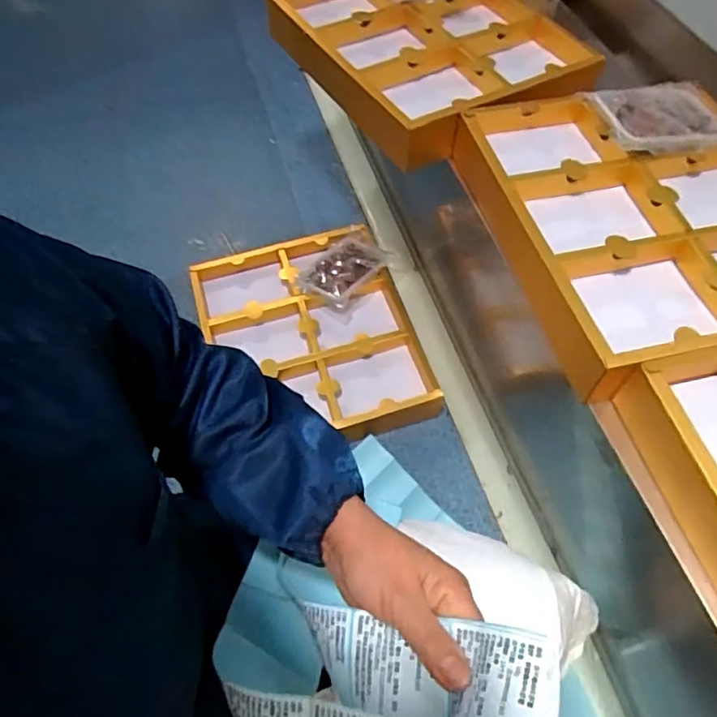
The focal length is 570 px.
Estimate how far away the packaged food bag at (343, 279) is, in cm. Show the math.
Opposite edges: (373, 244), (324, 304)
Actual size ≈ 15.8 cm
Size in pixels = sqrt((373 - 324)^2 + (304 - 244)^2) = 77 px
Distance from the camera = focal length * actual size / size in pixels = 570 * 15.8 / 77 = 117.0 cm
